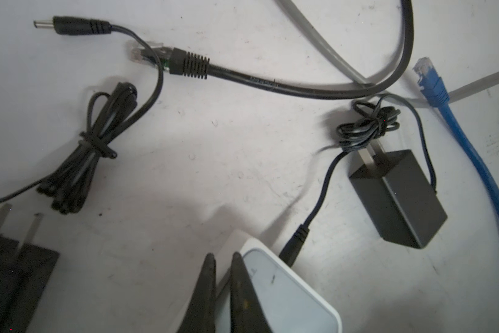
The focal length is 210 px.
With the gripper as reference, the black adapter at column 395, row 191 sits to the right.
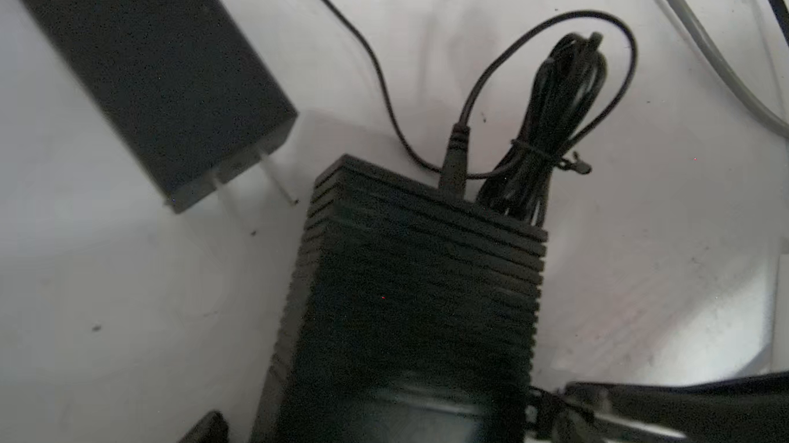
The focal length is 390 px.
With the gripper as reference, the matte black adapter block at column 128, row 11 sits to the left.
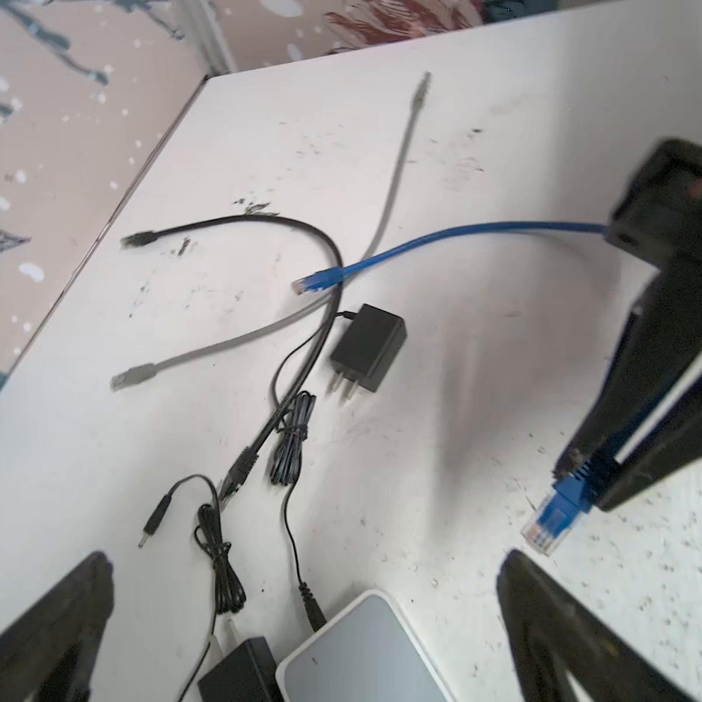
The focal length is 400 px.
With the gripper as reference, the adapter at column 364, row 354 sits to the right.
